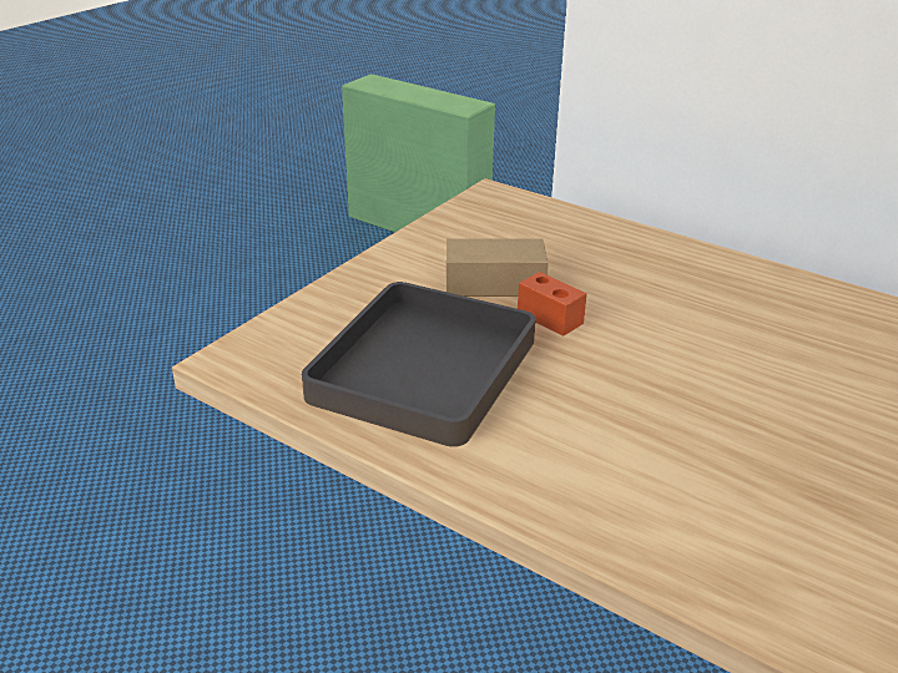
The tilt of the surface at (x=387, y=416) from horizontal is 90°.
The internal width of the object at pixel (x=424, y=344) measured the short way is 16.2 cm.
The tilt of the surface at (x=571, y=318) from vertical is 0°.
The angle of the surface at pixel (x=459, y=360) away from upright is 90°.
